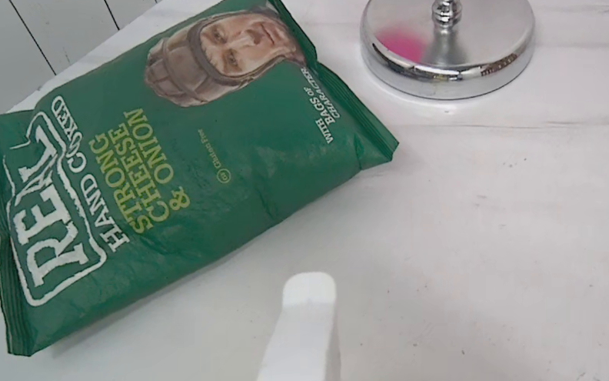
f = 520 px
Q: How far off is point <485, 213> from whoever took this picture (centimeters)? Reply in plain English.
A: 34.1 cm or so.
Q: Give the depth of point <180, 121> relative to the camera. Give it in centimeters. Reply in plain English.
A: Roughly 36.4 cm.
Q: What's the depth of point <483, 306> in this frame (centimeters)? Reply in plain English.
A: Roughly 29.4 cm.
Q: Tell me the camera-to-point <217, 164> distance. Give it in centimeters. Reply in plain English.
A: Close to 34.4 cm.
